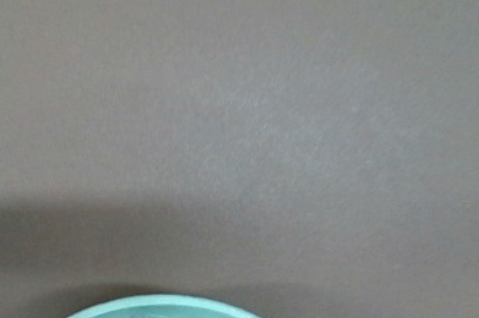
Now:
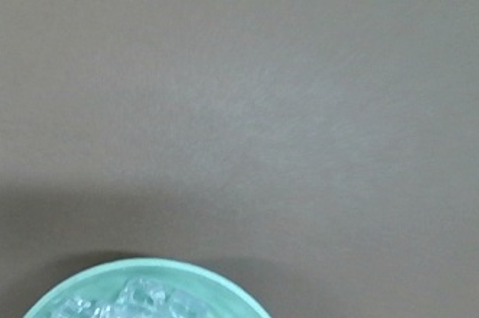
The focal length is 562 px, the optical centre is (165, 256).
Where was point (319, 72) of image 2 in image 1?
[350, 52]
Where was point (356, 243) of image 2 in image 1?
[408, 258]
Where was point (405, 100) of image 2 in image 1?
[458, 79]
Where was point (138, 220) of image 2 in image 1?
[138, 244]
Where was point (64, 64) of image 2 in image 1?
[38, 58]
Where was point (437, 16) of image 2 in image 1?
out of view
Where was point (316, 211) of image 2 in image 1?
[356, 221]
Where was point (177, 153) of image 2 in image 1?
[182, 160]
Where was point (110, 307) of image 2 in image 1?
out of view
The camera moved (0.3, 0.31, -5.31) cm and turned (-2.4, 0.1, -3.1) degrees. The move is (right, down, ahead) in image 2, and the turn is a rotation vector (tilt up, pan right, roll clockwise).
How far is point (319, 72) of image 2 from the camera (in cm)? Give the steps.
Match in image 1: (350, 52)
Lens distortion: small
With the camera's turn undone = (350, 52) rotated by (2.4, -0.1, 3.1) degrees = (363, 36)
Parallax in x = 363 - 319 = 44 px
Pixels from centre = 363 - 165 = 198 px
Depth = (focal length * move right - pixels from centre * move ahead) / parallax = (562 * 0.3 - 198 * (-5.31)) / 44 = (168.6 - (-1051.38)) / 44 = 1219.98 / 44 = 27.7 cm
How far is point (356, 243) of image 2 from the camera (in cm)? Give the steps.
Match in image 1: (408, 258)
Lens distortion: small
With the camera's turn undone = (408, 258) rotated by (2.4, -0.1, 3.1) degrees = (407, 248)
Parallax in x = 407 - 356 = 51 px
Pixels from centre = 407 - 165 = 242 px
Depth = (focal length * move right - pixels from centre * move ahead) / parallax = (562 * 0.3 - 242 * (-5.31)) / 51 = (168.6 - (-1285.02)) / 51 = 1453.62 / 51 = 28.5 cm
